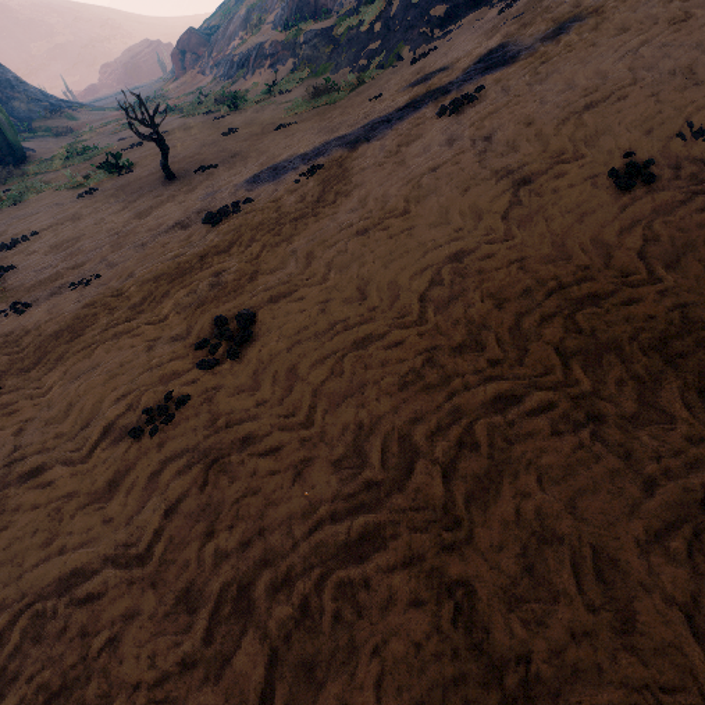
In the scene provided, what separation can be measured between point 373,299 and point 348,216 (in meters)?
1.94

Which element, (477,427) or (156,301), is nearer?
(477,427)

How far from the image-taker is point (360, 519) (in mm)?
2655

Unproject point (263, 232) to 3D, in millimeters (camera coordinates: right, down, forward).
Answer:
(-1237, -1665, 6500)

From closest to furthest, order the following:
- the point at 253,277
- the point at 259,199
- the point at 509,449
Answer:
the point at 509,449 → the point at 253,277 → the point at 259,199

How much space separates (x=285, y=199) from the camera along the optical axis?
7.34 meters

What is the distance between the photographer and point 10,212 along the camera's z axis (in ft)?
44.4

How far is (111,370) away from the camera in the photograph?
484cm

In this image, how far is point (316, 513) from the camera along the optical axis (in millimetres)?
2812

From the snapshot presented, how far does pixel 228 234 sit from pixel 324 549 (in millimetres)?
5610

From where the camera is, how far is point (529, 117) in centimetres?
587

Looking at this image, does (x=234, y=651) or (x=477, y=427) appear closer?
(x=234, y=651)

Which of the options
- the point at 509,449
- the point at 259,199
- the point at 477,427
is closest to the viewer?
the point at 509,449

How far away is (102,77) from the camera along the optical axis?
275ft

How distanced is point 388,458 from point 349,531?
595 mm

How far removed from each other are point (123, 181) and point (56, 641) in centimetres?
1295

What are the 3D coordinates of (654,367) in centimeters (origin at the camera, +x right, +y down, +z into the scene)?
(211, 11, 299)

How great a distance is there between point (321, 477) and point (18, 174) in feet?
70.8

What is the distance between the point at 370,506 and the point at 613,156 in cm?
457

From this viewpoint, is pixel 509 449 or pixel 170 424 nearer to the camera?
pixel 509 449

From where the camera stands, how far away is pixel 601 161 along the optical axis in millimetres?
4817

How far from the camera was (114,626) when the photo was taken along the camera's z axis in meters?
2.57

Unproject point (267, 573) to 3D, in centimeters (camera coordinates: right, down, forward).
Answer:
(-49, 131, 257)
